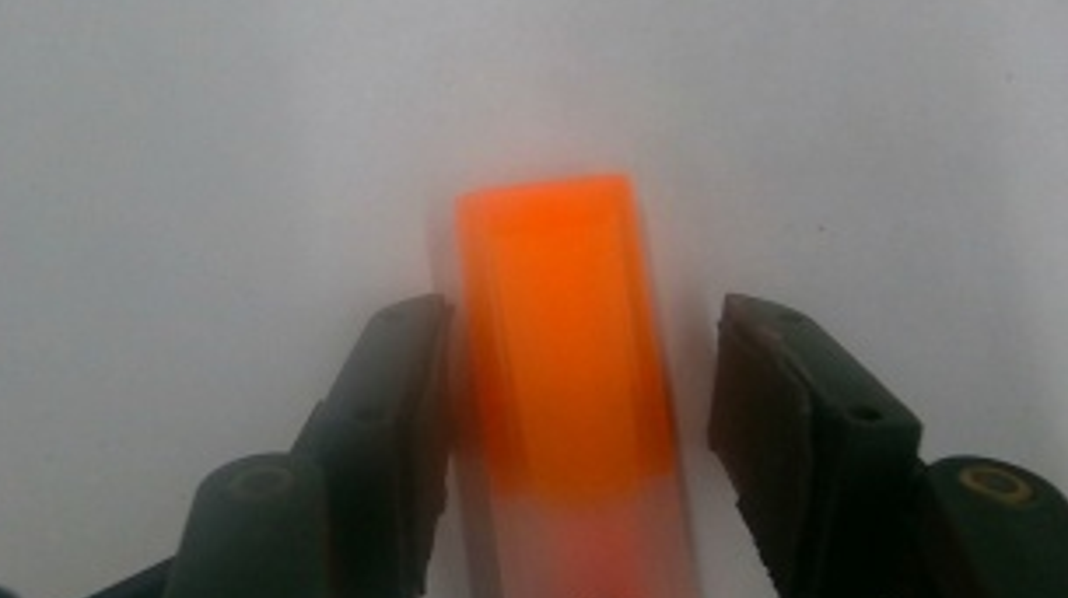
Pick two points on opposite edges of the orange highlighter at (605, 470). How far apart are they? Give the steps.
Real size ≈ 2.4 cm
Opposite edges: (492, 488), (675, 460)
Size in pixels = √((675 - 492)² + (488 - 460)²) = 185 px
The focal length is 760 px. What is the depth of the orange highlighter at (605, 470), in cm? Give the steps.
Depth = focal length · real size / size in pixels = 760 · 2.4 / 185 = 9.9 cm
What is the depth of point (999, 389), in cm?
11.1
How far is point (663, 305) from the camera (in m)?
0.110
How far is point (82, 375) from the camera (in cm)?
10.8
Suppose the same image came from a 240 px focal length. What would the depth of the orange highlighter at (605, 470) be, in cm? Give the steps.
Depth = focal length · real size / size in pixels = 240 · 2.4 / 185 = 3.1 cm
